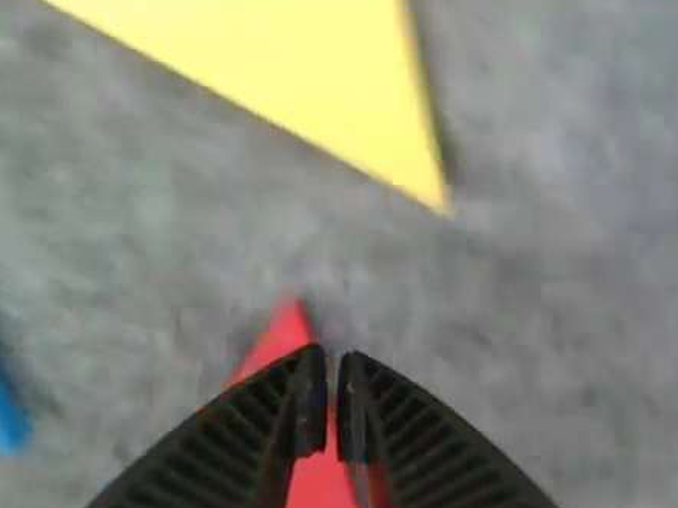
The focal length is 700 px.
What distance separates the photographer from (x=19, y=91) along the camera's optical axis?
13.1 cm

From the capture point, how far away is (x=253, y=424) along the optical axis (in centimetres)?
10.8

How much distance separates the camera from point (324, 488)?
16.1 centimetres

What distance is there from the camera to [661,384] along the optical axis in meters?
0.164

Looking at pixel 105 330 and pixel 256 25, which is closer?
pixel 256 25

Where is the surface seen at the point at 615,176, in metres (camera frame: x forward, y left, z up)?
(0.143, -0.057, 0.016)

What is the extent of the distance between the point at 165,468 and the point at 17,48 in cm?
8.1

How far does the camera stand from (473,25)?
130 mm

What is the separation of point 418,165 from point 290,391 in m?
0.051

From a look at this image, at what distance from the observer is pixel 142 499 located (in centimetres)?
9.1

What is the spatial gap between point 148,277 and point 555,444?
103 millimetres

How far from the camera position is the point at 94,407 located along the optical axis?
0.518 feet

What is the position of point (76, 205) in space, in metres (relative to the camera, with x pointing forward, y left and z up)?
(0.139, 0.052, 0.010)

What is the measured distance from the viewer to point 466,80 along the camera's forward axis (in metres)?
0.134

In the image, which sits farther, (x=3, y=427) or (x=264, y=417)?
(x=3, y=427)

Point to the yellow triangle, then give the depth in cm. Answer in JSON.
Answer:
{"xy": [231, 5], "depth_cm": 12.2}

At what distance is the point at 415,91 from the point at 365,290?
0.044m
